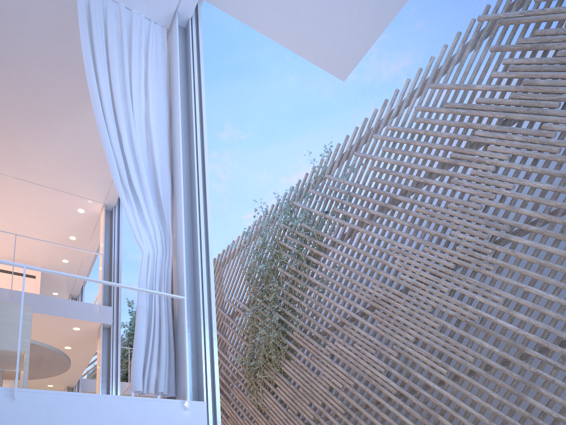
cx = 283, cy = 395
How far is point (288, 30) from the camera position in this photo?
301 cm

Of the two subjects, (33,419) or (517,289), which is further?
(517,289)

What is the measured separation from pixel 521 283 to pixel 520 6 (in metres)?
1.99

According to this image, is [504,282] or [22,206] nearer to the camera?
[504,282]

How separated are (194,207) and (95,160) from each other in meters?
1.88

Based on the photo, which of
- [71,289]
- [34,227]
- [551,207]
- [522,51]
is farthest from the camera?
[71,289]

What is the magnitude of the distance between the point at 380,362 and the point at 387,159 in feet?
5.41

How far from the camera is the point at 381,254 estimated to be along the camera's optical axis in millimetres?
3677

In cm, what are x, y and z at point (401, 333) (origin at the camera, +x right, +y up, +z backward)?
(87, 46, -336)

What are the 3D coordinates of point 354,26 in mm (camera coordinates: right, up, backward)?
(474, 2445, -3014)

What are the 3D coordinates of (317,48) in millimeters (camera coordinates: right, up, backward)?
(238, 2391, -3136)

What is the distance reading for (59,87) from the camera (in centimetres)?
302

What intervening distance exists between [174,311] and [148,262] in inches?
10.9

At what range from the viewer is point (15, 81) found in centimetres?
296

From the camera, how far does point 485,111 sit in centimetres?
302

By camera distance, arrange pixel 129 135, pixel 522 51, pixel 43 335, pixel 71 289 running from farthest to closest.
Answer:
pixel 71 289
pixel 43 335
pixel 522 51
pixel 129 135

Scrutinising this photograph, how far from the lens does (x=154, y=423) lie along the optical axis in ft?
6.26

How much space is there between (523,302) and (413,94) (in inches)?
83.7

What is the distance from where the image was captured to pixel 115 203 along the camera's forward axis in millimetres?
4123

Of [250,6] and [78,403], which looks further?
[250,6]

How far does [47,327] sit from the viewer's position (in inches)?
150

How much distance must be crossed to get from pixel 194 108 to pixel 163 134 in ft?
0.79

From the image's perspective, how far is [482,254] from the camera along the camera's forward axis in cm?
293
